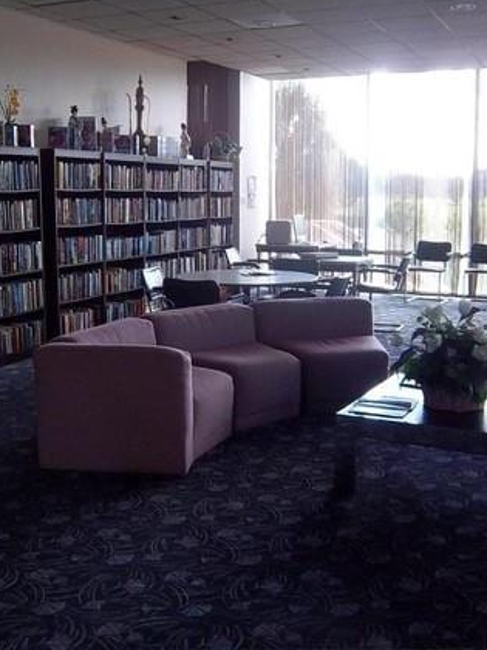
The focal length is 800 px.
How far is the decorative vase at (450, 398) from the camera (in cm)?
408.6
